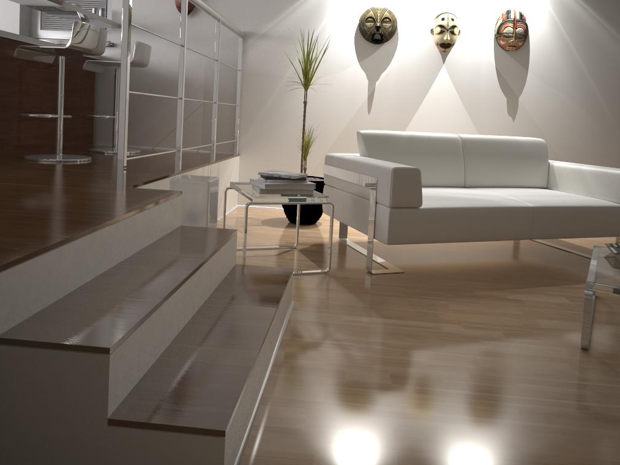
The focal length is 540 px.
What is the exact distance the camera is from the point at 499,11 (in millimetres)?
4149

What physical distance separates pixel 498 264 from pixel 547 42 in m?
2.13

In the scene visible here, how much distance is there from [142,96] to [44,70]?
93 centimetres

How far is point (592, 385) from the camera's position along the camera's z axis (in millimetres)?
1796

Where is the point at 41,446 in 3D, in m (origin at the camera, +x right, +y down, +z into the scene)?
(-0.57, 0.45, 1.22)

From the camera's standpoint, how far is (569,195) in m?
3.35

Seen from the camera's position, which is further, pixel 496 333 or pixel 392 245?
pixel 392 245

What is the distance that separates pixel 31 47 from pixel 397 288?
8.25 feet

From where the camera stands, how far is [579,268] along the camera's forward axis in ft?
10.6

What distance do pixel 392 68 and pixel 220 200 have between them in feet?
5.85

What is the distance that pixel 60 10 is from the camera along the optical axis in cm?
371

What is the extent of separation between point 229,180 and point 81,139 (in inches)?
51.4

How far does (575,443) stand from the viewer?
148cm

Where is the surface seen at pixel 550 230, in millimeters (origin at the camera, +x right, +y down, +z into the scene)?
(1341, -15, 3028)

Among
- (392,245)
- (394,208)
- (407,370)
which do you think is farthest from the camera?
(392,245)

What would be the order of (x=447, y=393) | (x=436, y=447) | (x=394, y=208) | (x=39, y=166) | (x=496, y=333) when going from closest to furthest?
(x=436, y=447) → (x=447, y=393) → (x=496, y=333) → (x=394, y=208) → (x=39, y=166)

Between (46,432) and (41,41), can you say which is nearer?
(46,432)

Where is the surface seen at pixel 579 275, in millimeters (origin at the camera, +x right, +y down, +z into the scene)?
(1505, 231, 3074)

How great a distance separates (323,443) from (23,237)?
36.2 inches

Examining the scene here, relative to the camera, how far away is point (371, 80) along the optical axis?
4.35 metres

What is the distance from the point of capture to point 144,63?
159 inches

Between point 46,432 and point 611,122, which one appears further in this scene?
point 611,122

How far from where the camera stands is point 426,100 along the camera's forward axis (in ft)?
14.3
